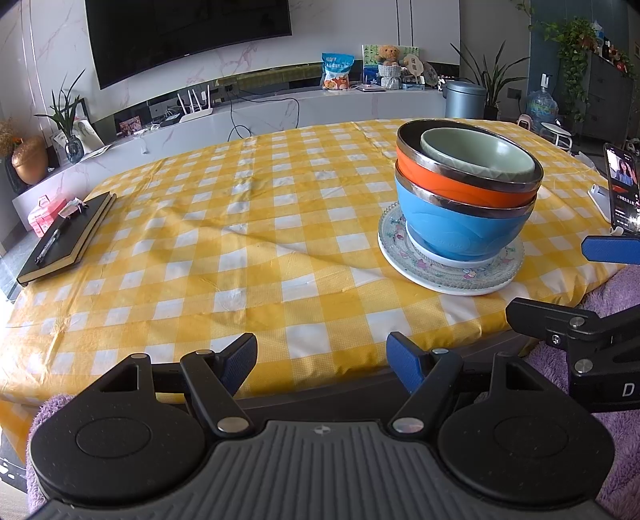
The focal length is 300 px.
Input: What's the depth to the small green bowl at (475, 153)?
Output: 23.3 cm
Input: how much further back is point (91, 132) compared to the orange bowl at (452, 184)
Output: 115.6 cm
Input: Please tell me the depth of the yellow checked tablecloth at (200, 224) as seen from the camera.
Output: 35.2 cm
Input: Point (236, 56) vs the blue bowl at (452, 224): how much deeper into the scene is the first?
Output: 118.6 cm
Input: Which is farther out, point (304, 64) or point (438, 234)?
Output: point (304, 64)
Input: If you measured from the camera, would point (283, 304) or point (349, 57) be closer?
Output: point (283, 304)
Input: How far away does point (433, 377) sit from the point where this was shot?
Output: 7.9 cm
